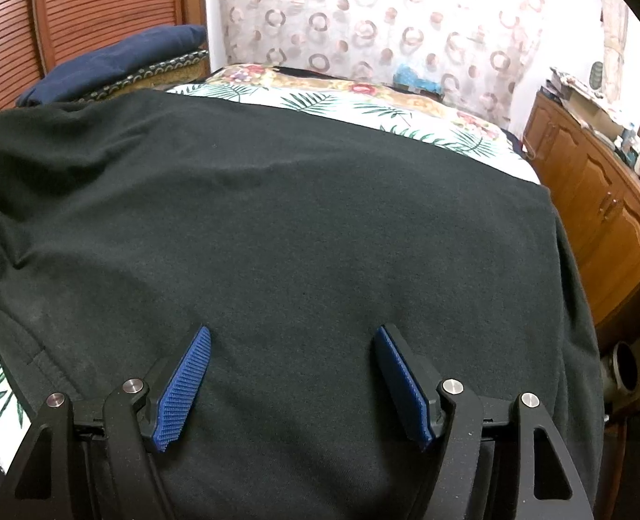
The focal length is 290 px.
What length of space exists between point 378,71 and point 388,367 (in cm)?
206.0

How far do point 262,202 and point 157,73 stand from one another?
350 millimetres

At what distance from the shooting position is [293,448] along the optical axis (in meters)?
0.090

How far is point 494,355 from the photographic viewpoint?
0.367ft

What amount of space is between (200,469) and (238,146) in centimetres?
20.6

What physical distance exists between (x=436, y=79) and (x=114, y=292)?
206.9cm

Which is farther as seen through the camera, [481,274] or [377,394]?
[481,274]

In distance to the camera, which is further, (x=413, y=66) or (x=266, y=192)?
(x=413, y=66)

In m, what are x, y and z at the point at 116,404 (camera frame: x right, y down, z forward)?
(-0.054, 0.040, 0.057)

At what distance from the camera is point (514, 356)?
111mm

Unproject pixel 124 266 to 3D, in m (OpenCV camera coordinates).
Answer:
(-0.105, 0.004, 0.130)

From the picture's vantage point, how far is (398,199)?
168 millimetres

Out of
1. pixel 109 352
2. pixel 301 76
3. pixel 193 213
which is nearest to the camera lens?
pixel 109 352

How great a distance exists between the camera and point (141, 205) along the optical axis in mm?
161

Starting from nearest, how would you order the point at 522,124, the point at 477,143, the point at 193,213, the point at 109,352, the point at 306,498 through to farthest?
the point at 306,498 < the point at 109,352 < the point at 193,213 < the point at 477,143 < the point at 522,124

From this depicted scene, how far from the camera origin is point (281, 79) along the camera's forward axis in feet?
3.807

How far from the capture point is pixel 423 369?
87 millimetres

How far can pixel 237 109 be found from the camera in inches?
9.57

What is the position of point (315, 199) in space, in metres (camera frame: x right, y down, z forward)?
(-0.002, -0.035, 0.167)

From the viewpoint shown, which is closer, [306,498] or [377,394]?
[306,498]

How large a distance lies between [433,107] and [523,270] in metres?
1.239

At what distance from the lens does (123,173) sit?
0.179 metres

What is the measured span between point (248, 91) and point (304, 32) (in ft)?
5.880
